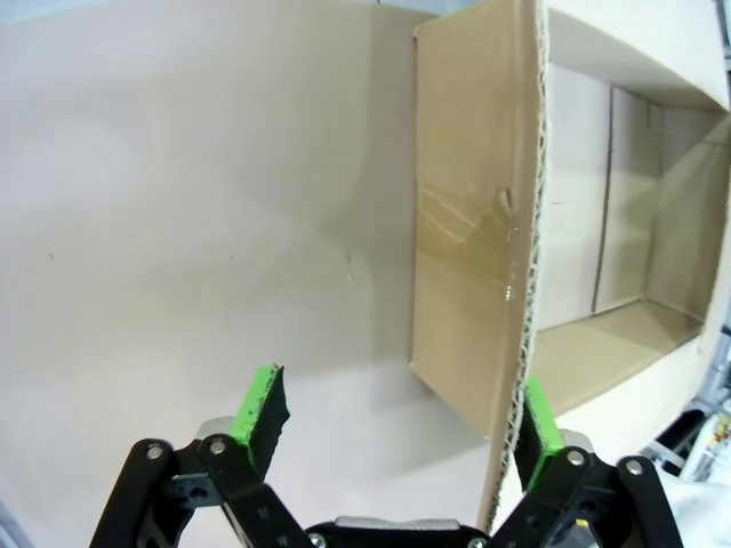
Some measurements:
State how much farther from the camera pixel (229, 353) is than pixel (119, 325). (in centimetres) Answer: 3.8
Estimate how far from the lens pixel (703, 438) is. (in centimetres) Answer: 180.6
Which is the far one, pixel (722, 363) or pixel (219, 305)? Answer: pixel (722, 363)
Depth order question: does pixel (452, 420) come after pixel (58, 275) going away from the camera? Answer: yep
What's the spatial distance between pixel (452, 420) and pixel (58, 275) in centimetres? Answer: 33.6
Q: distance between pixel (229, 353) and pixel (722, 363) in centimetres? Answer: 223.1
